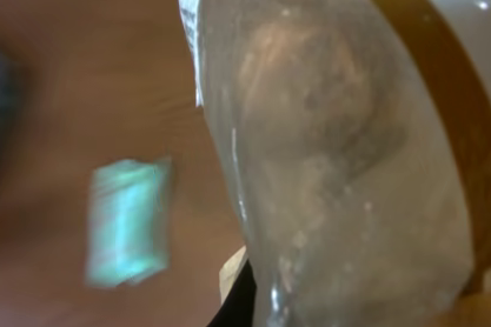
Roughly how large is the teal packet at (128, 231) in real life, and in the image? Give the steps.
Real span: about 13.9 cm
Edges: (127, 281), (130, 160)
Span in pixels = sqrt((130 - 127)^2 + (281 - 160)^2) = 121 px
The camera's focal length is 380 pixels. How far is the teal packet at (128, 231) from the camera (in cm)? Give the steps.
Depth = focal length * real span / span in pixels = 380 * 13.9 / 121 = 43.7 cm
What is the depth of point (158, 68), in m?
0.492
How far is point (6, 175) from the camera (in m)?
0.520
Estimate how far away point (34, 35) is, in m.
0.577
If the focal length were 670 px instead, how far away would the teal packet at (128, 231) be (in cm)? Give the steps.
Depth = focal length * real span / span in pixels = 670 * 13.9 / 121 = 77.0 cm
